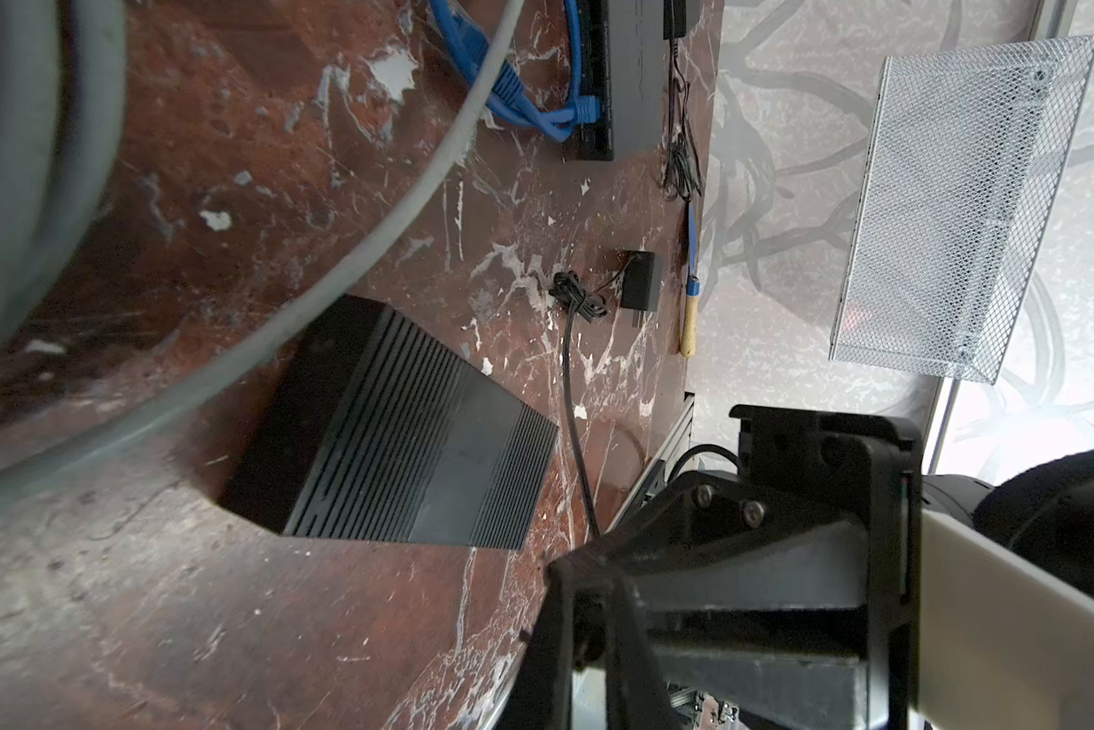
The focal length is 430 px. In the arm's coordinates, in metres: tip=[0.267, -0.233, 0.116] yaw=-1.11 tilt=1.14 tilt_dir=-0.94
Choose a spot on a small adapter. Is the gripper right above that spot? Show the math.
Small adapter: at (640, 281)
Where the gripper would land: (335, 506)
Offset right in the image ≈ 0.300 m
Offset up in the image ≈ 0.020 m
Image right, in the arm's axes = (cos(yaw), sin(yaw)) = (cos(-1.11), sin(-1.11)) = (0.445, -0.896)
Image up, in the arm's axes = (-sin(yaw), cos(yaw)) = (0.896, 0.445)
Move = offset right × image right + offset up × image up = 0.300 × (0.445, -0.896) + 0.020 × (0.896, 0.445) = (0.151, -0.260) m
Goal = tip + move = (0.267, -0.233) + (0.151, -0.260) = (0.418, -0.493) m
Length of the move = √(0.151² + (-0.260)²) = 0.301 m
Lined up (within 0.02 m)? 0.301 ≥ 0.02, so no
